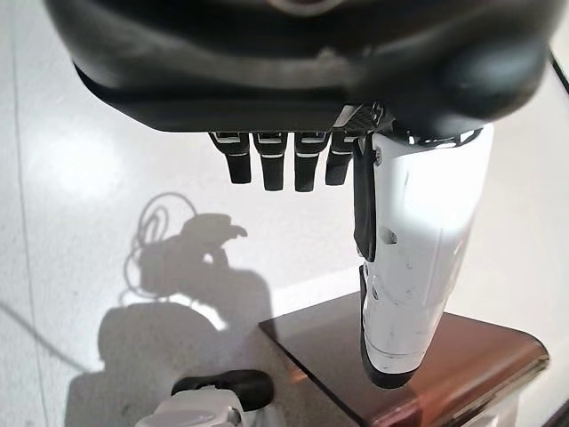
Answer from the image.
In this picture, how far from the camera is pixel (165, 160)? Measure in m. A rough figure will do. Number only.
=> 0.56
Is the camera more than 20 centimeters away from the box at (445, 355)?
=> Yes
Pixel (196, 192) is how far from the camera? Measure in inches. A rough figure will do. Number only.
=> 22
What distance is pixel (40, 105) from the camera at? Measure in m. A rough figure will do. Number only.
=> 0.51
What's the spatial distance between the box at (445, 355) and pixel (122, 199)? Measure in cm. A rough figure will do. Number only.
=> 56
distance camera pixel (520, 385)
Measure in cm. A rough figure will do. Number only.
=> 33
